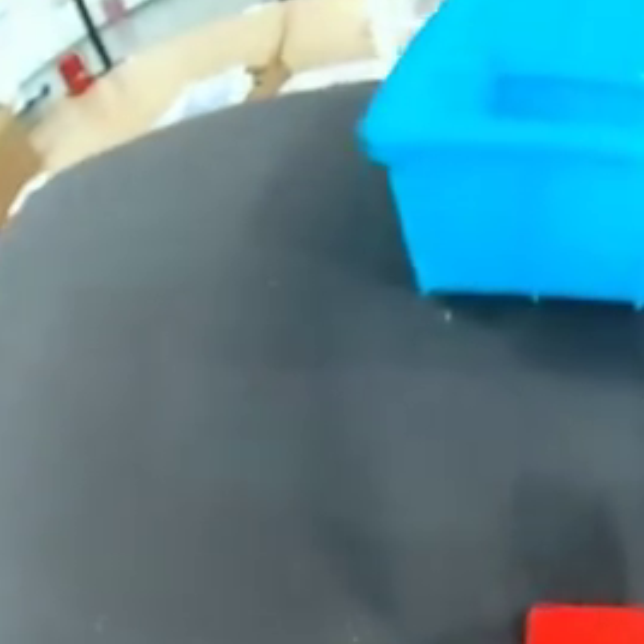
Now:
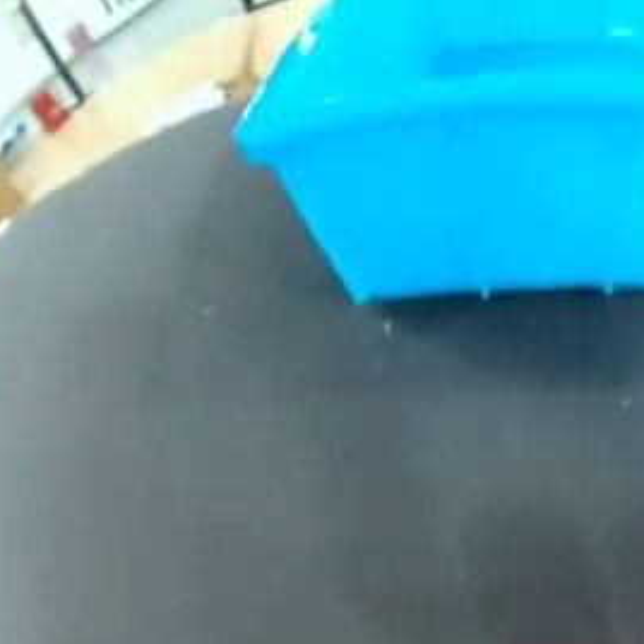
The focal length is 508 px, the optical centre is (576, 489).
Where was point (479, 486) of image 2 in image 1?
[523, 461]
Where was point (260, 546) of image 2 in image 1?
[317, 500]
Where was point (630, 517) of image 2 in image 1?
out of view
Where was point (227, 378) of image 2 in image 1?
[291, 348]
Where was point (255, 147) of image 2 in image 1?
[378, 147]
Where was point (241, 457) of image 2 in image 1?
[303, 420]
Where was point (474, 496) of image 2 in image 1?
[519, 469]
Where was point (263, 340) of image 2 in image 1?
[328, 318]
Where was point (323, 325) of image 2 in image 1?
[387, 312]
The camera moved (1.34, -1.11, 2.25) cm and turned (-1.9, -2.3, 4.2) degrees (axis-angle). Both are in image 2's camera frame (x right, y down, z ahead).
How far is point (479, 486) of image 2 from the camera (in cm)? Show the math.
In image 1: (523, 461)
Lens distortion: small
Without the rotation = (523, 461) rotated by (1.9, 2.3, -4.2) degrees = (541, 447)
Shift in x = 541 - 479 = 62 px
Pixels from centre = 541 - 576 = -35 px
Depth = (focal length * move right - pixels from centre * move ahead) / shift = (508 * 1.34 - (-35) * 2.25) / 62 = (680.72 - (-78.75)) / 62 = 759.47 / 62 = 12.2 cm
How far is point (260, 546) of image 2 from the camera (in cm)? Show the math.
In image 1: (317, 500)
Lens distortion: too large to triangulate
Estimated depth ~ 11.4 cm
